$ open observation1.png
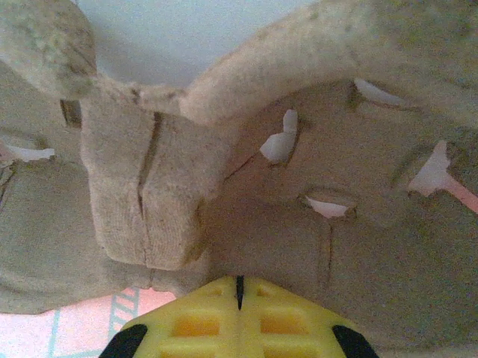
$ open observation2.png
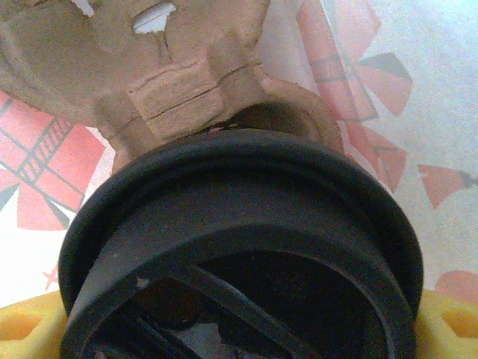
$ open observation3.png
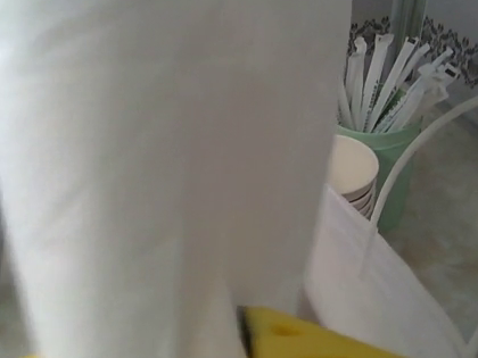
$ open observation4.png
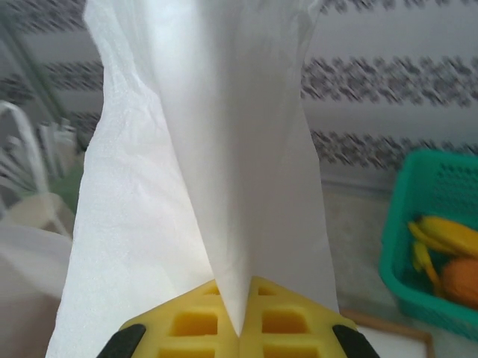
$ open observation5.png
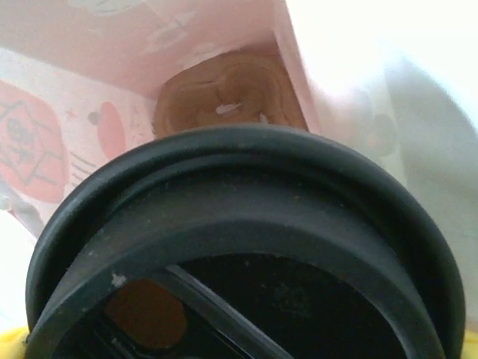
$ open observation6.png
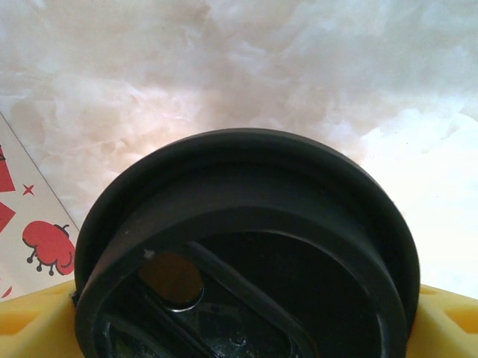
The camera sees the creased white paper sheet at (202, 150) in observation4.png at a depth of 2.9 in.
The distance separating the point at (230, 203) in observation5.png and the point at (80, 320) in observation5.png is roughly 1.2 in.
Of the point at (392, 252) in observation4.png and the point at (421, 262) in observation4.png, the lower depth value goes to the point at (392, 252) in observation4.png.
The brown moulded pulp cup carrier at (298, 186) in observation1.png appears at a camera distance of 4.4 in.
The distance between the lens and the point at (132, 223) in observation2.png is 2.8 in.
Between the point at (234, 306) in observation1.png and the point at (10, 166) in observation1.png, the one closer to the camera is the point at (234, 306) in observation1.png.
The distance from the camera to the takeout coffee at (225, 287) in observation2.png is 2.7 in.
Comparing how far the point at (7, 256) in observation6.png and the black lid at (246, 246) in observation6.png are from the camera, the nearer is the black lid at (246, 246) in observation6.png.
